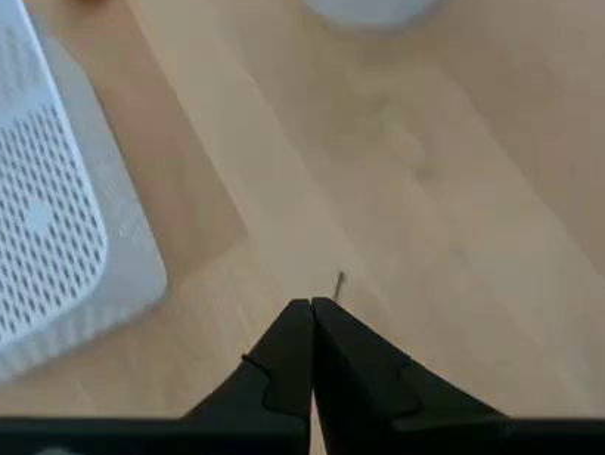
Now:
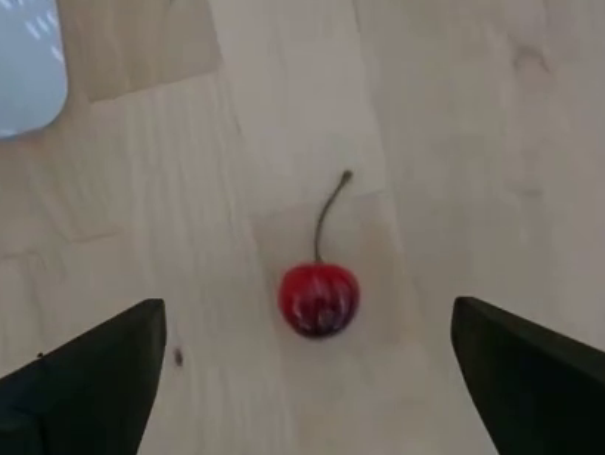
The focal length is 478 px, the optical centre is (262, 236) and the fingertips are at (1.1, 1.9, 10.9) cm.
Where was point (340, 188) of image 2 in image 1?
[340, 283]
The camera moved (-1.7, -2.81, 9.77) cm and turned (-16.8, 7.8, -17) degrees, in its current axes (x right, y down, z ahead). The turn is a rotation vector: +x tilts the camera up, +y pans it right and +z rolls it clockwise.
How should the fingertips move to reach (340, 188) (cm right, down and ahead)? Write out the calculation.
Match in image 1: (340, 283)
Lens distortion: small
Without the rotation = (340, 283) rotated by (16.8, -7.8, 17) degrees = (279, 155)
Parallax in x = 279 − 340 = -61 px
Pixels from centre = 279 − 262 = 17 px
Depth = (focal length × move right − pixels from centre × move ahead) ÷ parallax = (478 × (-1.7) − 17 × 9.77) ÷ (-61) = (-812.6 − 166.09) ÷ (-61) = -978.69 ÷ (-61) = 16.0 cm
Right of the camera = (x − centre x) × depth ÷ focal length = (340 − 262) × 16.0 ÷ 478 = 2.6 cm
Down from the camera = (y − centre y) × depth ÷ focal length = (188 − 236) × 16.0 ÷ 478 = -1.6 cm
From the fingertips = (right, down, depth) − fingertips = (2.6, -1.6, 16.0) − (1.1, 1.9, 10.9) = (1.5, -3.5, 5.1) cm
Is that point where the fingertips would close? no
